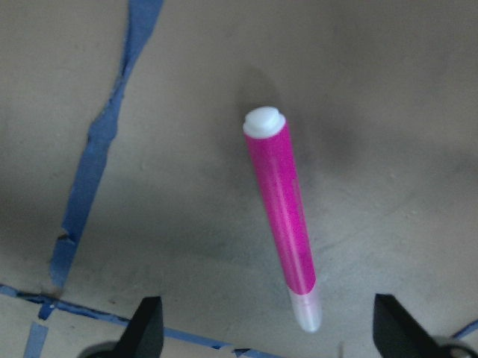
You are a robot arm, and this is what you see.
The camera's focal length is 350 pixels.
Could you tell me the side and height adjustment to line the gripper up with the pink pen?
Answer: For the TCP to aim directly at the pink pen, the required in-plane correction is 0.6 cm to the right and 4.4 cm up.
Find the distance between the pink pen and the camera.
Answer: The distance between the lens and the pink pen is 14.5 cm.
